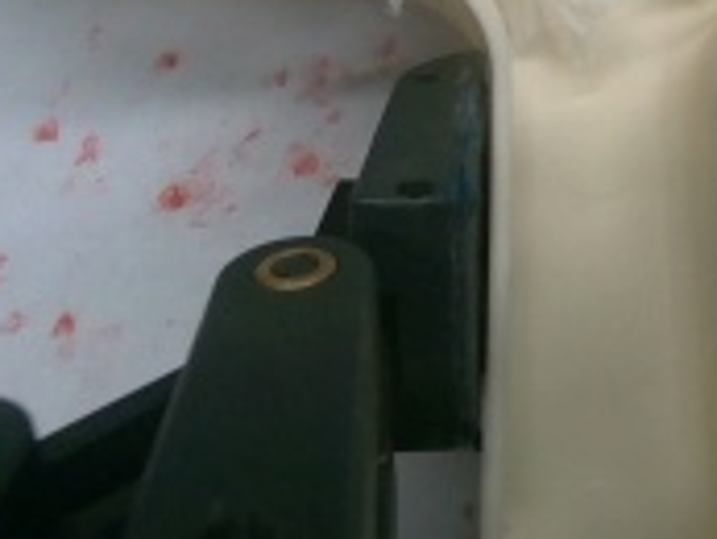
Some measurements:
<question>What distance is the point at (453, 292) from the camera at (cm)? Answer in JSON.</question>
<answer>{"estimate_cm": 6.9}</answer>
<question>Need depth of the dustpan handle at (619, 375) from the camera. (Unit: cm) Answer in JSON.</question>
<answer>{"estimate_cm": 8.7}</answer>
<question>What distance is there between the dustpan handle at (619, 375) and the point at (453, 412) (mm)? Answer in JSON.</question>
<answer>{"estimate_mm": 23}</answer>
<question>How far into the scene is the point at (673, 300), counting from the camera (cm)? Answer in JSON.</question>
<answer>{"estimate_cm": 8.6}</answer>
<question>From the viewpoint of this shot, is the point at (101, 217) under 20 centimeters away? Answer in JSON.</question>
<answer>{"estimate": true}</answer>
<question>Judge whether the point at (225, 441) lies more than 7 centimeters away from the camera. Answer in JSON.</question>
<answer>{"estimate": false}</answer>
